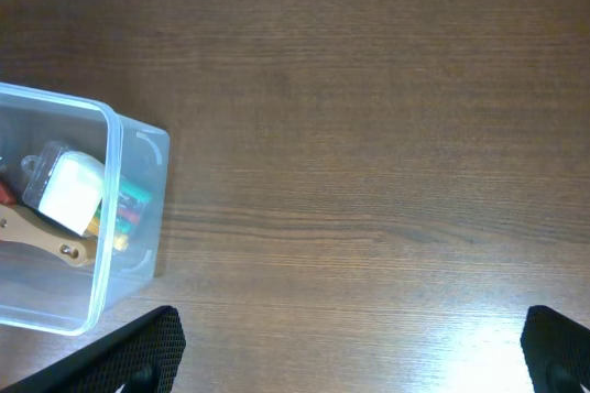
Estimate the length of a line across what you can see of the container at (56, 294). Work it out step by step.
Physical size ≈ 18.0 cm
Opposite edges: (84, 99), (84, 331)
Size in the image = 331 − 99 = 232 px
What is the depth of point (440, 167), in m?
0.35
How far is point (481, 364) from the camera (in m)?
0.36
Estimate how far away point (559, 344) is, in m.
0.08
